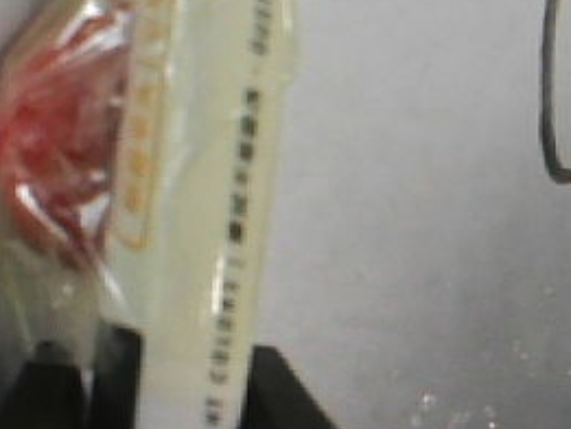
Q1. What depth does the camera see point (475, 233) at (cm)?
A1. 17.2

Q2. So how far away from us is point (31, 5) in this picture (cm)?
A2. 11.2

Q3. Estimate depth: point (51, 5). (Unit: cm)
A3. 11.0

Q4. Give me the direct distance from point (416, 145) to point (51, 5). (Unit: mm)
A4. 66

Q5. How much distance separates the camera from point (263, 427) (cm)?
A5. 9.7

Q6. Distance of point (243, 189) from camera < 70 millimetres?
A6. No

